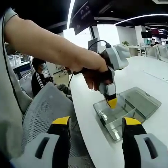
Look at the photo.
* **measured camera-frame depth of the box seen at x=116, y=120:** 17.7cm
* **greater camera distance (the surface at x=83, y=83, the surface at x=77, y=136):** The surface at x=83, y=83
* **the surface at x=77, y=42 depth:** 372.2cm
